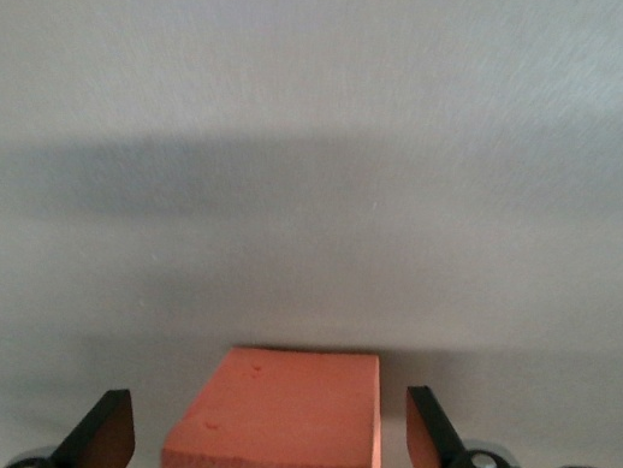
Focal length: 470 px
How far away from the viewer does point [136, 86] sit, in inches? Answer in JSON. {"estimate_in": 6.7}
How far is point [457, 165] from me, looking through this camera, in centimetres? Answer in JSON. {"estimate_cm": 15.8}
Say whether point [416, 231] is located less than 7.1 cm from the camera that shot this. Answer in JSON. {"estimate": false}
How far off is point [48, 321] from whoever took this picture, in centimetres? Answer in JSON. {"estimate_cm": 20.0}
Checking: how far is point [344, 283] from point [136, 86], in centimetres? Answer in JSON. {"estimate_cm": 10.6}
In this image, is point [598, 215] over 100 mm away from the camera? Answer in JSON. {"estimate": true}
